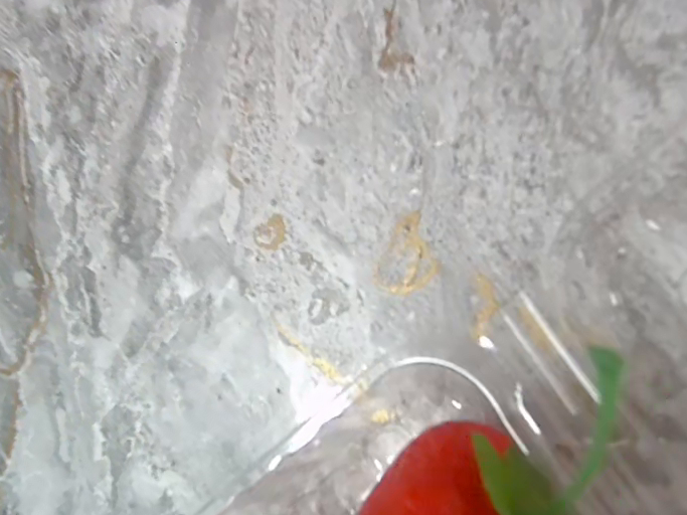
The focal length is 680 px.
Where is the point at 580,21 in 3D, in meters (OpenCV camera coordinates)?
(0.045, -0.042, 0.128)

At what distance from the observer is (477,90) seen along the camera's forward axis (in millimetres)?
136

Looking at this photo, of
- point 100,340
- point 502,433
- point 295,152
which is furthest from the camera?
point 100,340

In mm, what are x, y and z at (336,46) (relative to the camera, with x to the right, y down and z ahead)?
(-2, -45, 151)

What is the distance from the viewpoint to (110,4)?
0.182 metres

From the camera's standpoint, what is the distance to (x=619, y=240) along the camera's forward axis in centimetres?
12.4

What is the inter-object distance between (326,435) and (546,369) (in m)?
0.049

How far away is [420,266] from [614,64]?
51 mm

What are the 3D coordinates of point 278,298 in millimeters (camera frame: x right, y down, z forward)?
(-16, 8, 154)

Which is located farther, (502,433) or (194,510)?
(194,510)

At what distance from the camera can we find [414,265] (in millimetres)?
140

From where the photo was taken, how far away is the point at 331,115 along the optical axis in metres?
0.151

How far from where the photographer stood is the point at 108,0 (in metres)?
0.183

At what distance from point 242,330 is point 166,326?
0.023 metres

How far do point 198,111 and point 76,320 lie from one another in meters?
0.064

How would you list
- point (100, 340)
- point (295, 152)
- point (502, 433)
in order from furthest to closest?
point (100, 340) → point (295, 152) → point (502, 433)

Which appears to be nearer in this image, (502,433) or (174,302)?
(502,433)

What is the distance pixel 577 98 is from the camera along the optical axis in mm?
128

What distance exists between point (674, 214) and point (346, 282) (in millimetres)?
64

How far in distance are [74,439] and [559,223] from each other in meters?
0.134

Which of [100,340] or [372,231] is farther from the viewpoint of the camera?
[100,340]

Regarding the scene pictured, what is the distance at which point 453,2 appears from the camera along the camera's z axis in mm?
139

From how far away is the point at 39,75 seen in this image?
19.4cm
